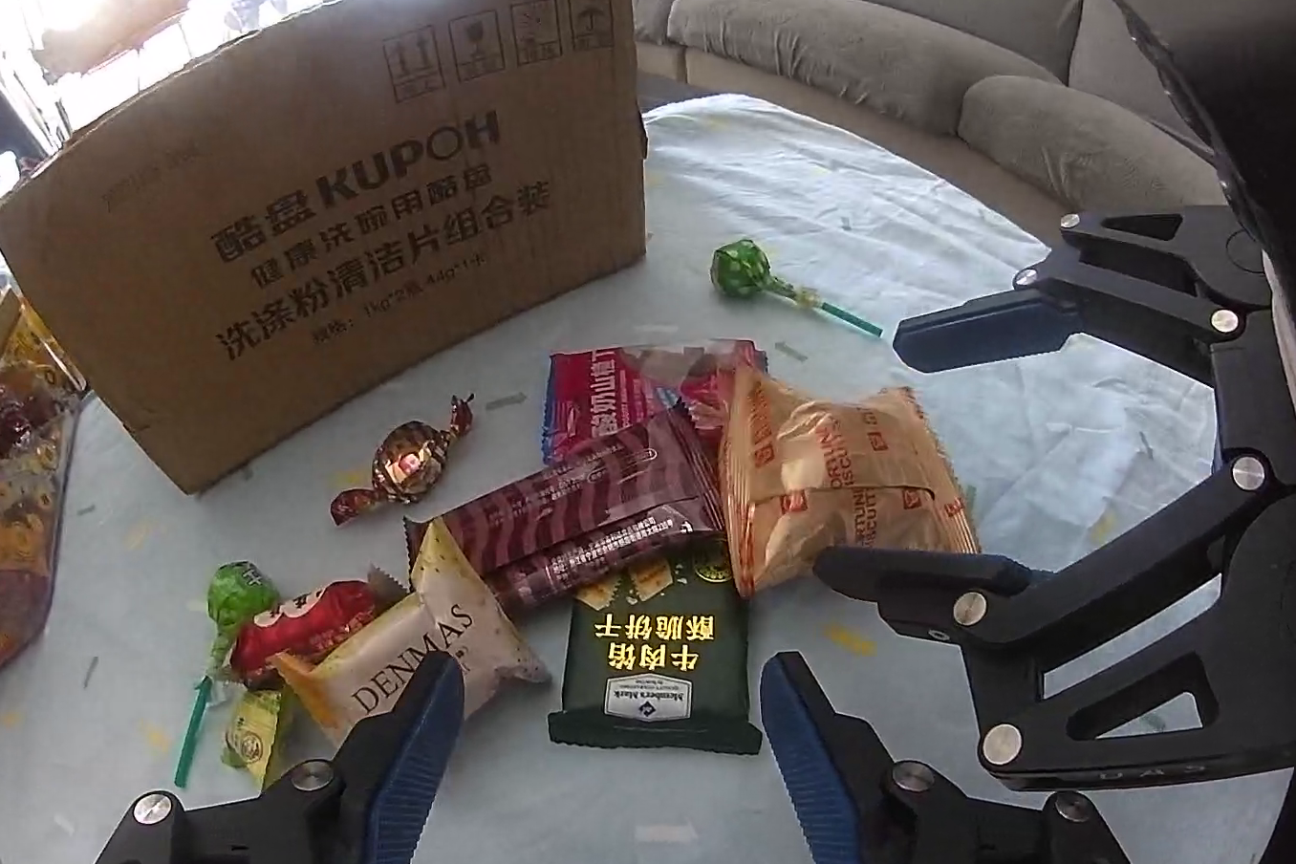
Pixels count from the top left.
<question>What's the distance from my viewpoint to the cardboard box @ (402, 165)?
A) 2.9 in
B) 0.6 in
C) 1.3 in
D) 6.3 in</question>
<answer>D)</answer>
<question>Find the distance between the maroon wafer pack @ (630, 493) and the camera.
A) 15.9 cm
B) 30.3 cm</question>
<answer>A)</answer>
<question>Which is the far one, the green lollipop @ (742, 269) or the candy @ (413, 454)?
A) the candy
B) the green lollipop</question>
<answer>B)</answer>
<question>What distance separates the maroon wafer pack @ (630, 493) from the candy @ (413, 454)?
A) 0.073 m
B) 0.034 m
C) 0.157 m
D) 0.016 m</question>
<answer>A)</answer>
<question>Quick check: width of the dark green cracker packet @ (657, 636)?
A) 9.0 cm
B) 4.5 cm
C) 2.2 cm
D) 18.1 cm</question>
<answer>B)</answer>
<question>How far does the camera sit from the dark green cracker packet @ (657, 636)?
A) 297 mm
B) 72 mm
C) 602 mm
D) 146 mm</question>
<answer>D)</answer>
